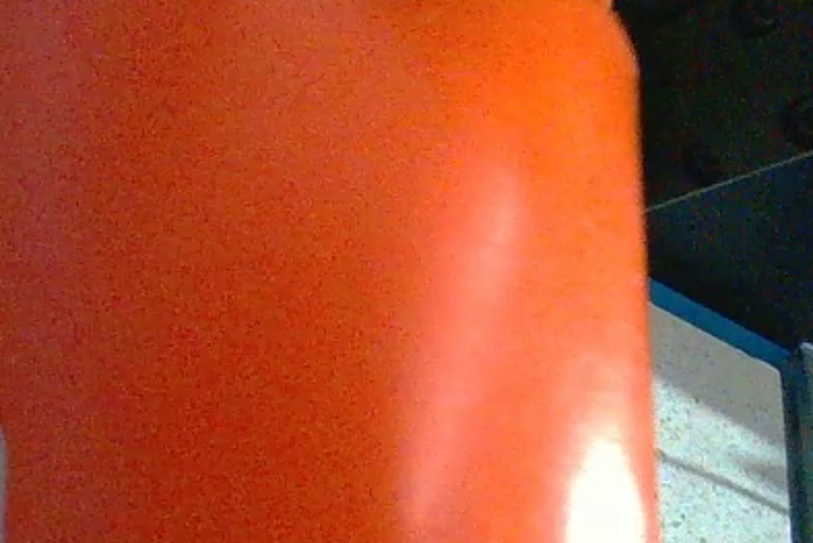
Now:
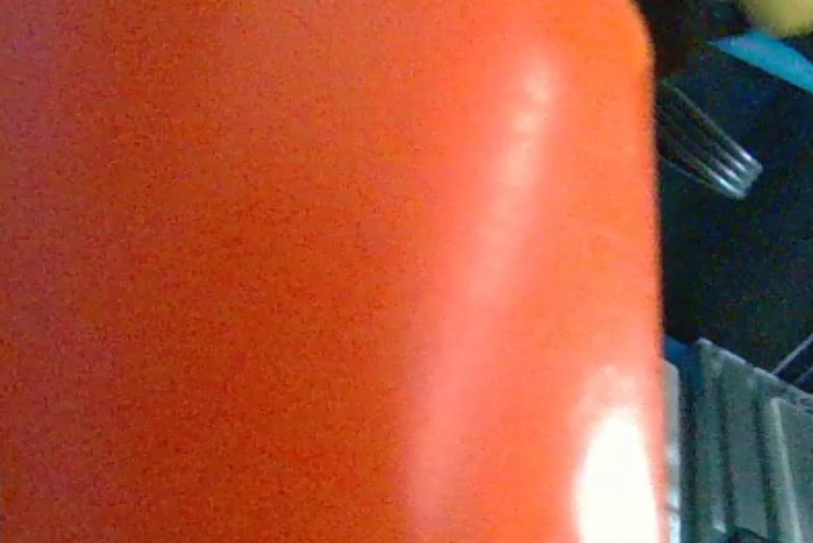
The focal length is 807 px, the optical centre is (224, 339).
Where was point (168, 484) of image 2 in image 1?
moved
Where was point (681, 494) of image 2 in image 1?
[790, 497]
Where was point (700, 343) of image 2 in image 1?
[802, 348]
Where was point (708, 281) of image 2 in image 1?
[812, 283]
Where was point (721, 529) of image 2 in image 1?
out of view
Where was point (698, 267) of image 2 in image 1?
[801, 268]
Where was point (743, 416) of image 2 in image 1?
out of view
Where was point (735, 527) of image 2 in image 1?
out of view
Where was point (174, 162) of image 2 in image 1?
moved
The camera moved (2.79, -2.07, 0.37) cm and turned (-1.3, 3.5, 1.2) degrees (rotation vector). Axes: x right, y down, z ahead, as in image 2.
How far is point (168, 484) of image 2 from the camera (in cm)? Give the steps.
In image 1: it moved, so can't triangulate
Depth ≈ 4.5 cm
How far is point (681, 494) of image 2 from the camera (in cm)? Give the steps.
In image 1: (790, 497)
Lens distortion: too large to triangulate
Depth ≈ 50.8 cm
